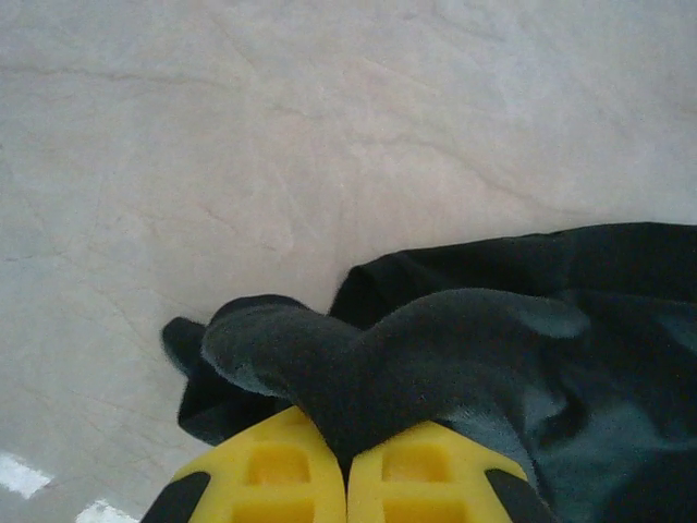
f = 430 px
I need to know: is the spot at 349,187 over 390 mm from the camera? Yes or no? no
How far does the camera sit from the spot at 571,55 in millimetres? 360 mm
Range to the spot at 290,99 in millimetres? 273 mm
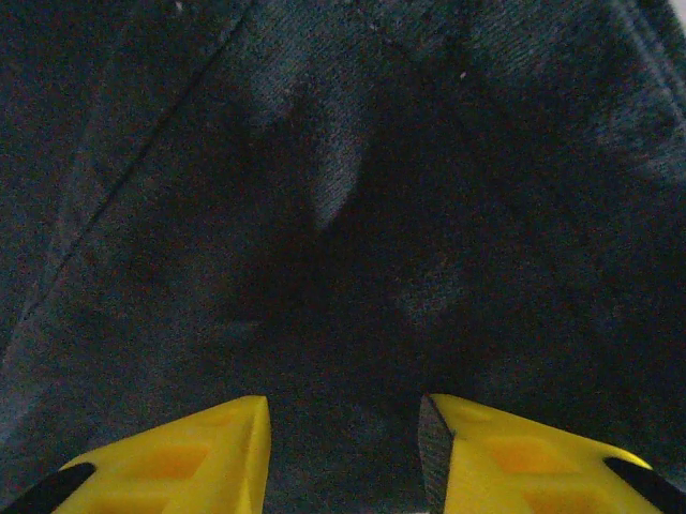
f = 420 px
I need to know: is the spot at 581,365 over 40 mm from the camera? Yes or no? yes
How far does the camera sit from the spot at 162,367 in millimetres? 119 mm
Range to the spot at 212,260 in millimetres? 93 mm
